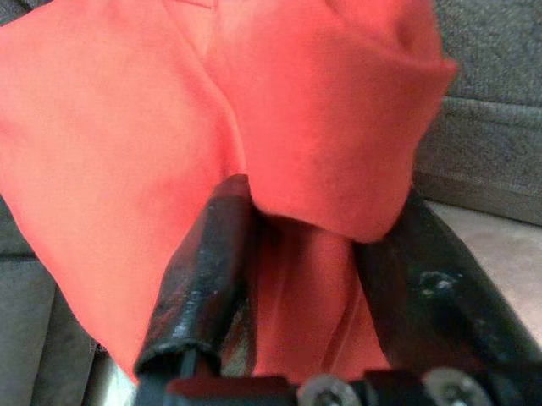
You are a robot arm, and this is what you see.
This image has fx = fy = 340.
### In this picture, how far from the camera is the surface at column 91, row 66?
13.4 cm

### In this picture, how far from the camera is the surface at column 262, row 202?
6.9 cm

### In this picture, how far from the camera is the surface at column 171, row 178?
10.1 cm

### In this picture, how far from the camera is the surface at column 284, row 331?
8.6 cm

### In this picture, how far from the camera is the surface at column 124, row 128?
11.7 cm

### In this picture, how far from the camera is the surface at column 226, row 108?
10.4 cm

